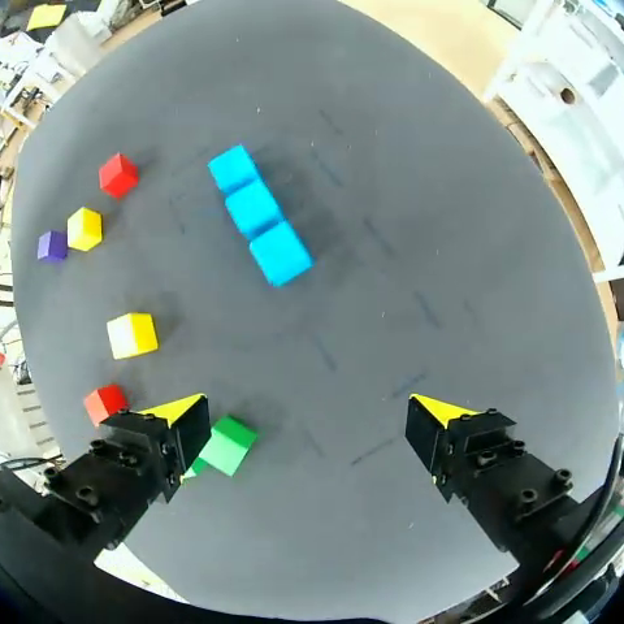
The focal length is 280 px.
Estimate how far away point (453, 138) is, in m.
0.208
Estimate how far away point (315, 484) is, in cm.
19.3
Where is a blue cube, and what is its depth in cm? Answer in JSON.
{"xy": [281, 256], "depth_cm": 17.6}
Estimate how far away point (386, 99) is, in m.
0.213
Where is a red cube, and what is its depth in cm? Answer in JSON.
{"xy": [120, 174], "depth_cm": 19.2}
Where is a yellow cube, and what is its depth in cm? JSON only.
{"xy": [131, 332], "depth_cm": 17.5}
